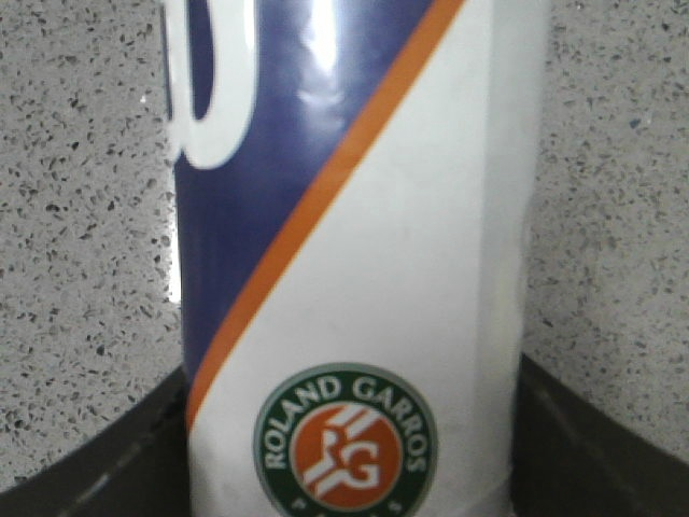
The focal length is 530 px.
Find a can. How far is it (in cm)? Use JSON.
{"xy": [355, 137], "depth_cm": 6.5}
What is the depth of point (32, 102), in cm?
16.1
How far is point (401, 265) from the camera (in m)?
0.069
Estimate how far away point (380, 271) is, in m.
0.069
